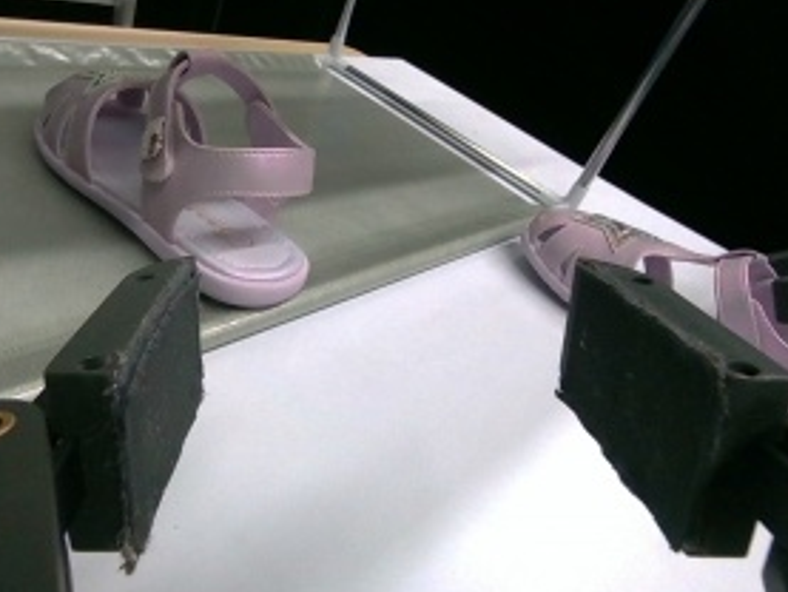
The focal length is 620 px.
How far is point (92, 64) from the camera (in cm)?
39.7
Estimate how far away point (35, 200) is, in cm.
26.6
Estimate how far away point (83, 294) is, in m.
0.23
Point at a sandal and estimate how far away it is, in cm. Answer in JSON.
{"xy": [197, 194], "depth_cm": 22.8}
